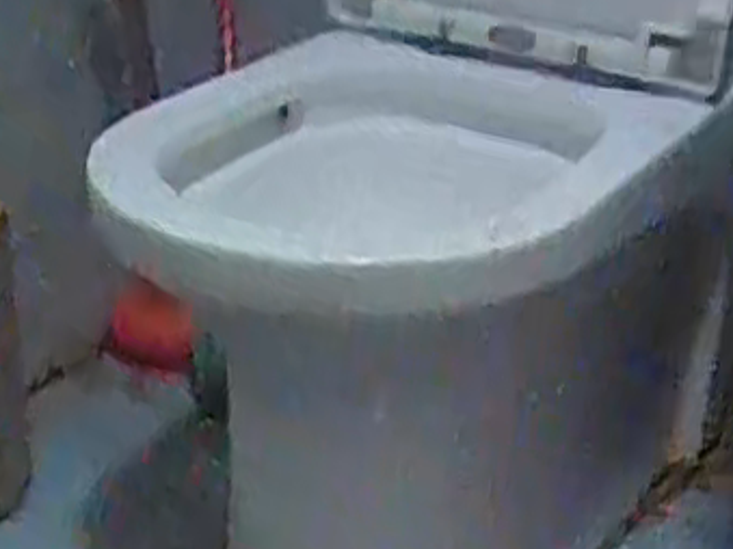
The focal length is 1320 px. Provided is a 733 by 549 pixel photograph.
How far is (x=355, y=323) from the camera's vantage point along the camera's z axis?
0.796 metres

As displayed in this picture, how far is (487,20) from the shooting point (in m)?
1.061

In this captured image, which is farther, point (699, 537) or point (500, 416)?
point (699, 537)

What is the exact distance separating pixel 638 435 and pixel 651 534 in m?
0.087

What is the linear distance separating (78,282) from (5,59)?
0.233 m

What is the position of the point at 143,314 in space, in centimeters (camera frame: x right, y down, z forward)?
(-21.6, 3.9, 128.3)

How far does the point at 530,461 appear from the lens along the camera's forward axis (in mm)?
967

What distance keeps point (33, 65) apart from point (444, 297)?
572 millimetres

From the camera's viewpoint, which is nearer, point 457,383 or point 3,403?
point 457,383

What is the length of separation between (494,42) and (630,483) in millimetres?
378

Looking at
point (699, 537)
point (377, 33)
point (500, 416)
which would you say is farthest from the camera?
point (377, 33)

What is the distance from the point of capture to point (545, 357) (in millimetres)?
863

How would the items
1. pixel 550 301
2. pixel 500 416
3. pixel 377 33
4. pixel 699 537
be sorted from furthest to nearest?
1. pixel 377 33
2. pixel 699 537
3. pixel 500 416
4. pixel 550 301

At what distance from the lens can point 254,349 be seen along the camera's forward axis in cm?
86.2

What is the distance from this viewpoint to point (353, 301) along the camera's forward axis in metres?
0.769

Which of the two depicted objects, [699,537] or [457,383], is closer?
[457,383]

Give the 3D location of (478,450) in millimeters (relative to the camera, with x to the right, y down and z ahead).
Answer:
(81, 127, 945)

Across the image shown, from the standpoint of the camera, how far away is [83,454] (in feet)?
3.953

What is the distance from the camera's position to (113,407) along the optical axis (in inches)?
49.58

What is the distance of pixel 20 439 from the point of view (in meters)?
1.155

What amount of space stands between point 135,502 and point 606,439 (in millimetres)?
490

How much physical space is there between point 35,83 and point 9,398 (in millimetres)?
282

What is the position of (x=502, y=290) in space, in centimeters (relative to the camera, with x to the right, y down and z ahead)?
(8.0, 1.0, 77.3)
